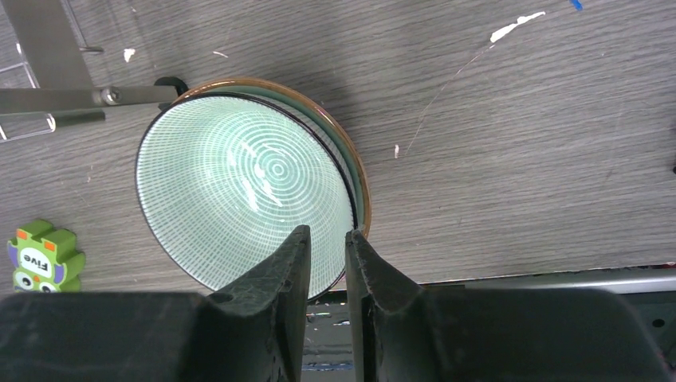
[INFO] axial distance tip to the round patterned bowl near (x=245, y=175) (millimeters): 57
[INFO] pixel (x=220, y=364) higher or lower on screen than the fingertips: lower
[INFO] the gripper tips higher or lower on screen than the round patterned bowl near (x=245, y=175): lower
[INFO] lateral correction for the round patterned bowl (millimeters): 49 left
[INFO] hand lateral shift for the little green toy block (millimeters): 229 left
